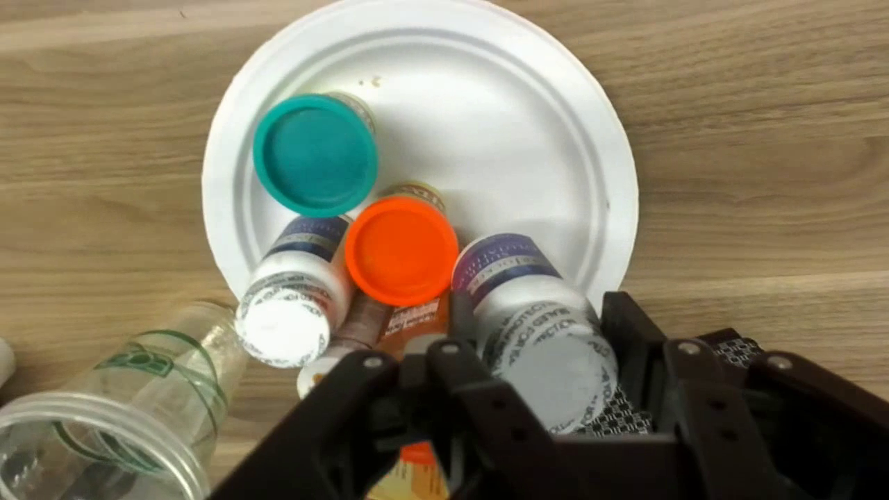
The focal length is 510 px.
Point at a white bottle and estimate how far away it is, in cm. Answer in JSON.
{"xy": [510, 267], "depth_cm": 18.4}
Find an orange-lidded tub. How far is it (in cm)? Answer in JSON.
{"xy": [403, 250], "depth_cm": 22.9}
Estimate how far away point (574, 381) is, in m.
0.153
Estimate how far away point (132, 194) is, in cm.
27.7
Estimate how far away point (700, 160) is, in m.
0.260
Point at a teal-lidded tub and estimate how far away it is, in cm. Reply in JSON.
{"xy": [316, 155], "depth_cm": 21.1}
